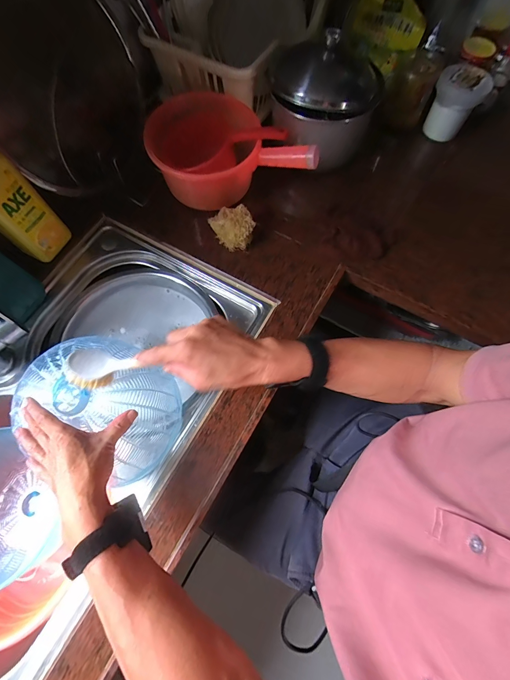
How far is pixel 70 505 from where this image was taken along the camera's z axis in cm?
32.9

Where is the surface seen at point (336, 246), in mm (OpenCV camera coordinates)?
(155, -179, 594)

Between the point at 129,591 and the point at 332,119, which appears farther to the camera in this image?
the point at 332,119

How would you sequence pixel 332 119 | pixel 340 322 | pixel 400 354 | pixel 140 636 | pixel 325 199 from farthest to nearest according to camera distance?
1. pixel 340 322
2. pixel 325 199
3. pixel 332 119
4. pixel 400 354
5. pixel 140 636

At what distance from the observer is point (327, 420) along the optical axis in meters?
0.608

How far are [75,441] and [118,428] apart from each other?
0.051 meters

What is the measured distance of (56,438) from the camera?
38.1 centimetres

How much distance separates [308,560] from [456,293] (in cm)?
53.0

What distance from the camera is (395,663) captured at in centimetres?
24.0

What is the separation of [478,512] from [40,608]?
67.0 cm

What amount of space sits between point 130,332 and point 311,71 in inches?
22.84

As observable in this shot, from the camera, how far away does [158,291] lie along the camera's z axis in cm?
66.0

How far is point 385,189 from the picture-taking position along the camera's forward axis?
0.700 metres

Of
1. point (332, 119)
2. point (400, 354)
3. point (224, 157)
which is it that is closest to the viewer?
point (400, 354)

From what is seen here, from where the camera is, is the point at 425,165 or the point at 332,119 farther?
the point at 425,165

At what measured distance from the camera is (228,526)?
616 millimetres

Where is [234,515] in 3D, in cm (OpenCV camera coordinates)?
(-4.1, 34.7, 61.7)

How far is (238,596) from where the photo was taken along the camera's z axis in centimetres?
98.6

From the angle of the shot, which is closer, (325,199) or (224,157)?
(224,157)

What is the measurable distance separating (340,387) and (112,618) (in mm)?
327

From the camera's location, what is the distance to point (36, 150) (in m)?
0.617

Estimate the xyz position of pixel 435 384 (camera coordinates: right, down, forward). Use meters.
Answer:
(0.216, 0.053, 0.374)

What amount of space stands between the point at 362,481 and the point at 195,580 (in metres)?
0.881
